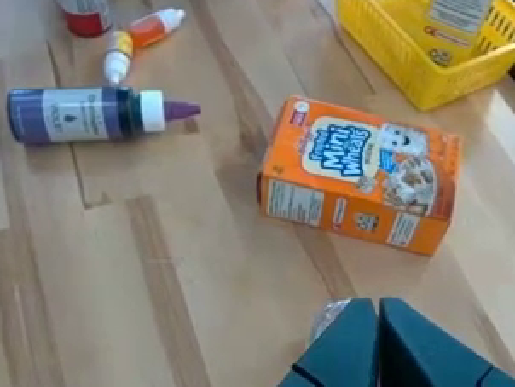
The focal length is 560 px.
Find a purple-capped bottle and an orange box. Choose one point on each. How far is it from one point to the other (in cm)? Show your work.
Purple-capped bottle: at (62, 115), depth ~ 35.5 cm
Orange box: at (358, 178), depth ~ 34.5 cm
Gap across the image ~ 19.5 cm
Depth gap = 35.5 - 34.5 = 1.0 cm
Total distance = sqrt(gap across the image**2 + depth gap**2) = sqrt(19.5**2 + 1.0**2) = 19.5 cm
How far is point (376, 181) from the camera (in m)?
0.345
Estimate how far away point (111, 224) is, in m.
0.351
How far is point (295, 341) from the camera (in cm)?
32.7
